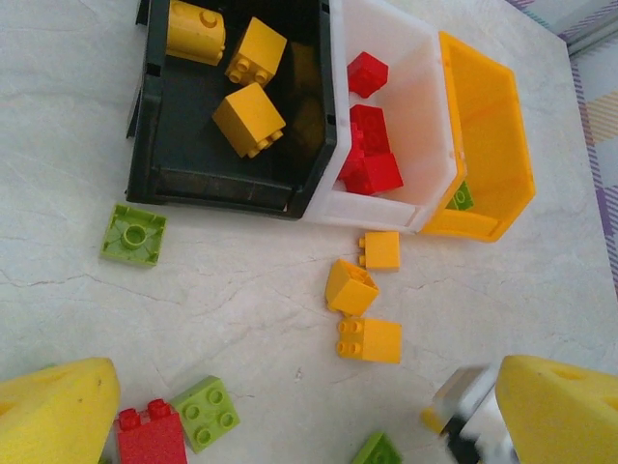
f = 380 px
lateral offset of the black bin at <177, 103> from the gripper fingers? Tell me briefly.
Just about 3.7 in to the left.
You're looking through the wrist camera. How would you move to aim straight at the green brick at <379, 449>? Answer in a sentence.
It needs 2.4 in to the right and 8.5 in down.
Along the approach vector, what's the offset from the TCP to the green brick at <379, 449>? Tell me briefly.
5.0 in along the approach axis.
